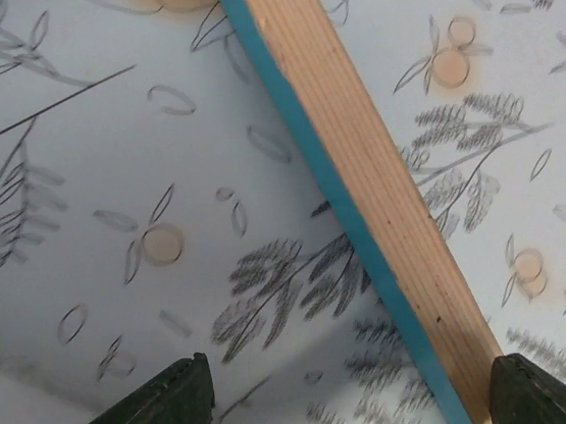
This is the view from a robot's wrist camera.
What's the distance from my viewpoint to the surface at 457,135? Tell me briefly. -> The depth of the surface at 457,135 is 11.7 cm.
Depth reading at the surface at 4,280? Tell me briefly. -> The surface at 4,280 lies at roughly 10.1 cm from the camera.
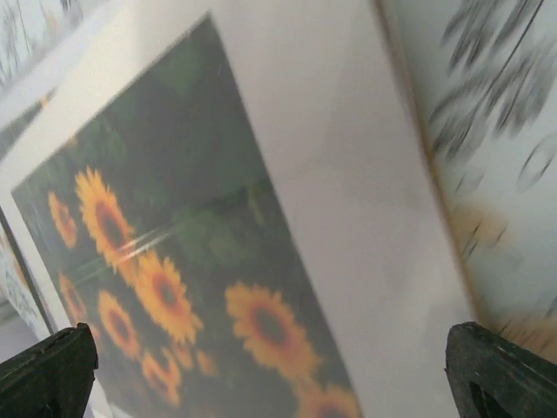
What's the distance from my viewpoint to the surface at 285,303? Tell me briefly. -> The depth of the surface at 285,303 is 15.6 cm.
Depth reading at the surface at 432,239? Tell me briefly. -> The surface at 432,239 lies at roughly 11.0 cm from the camera.
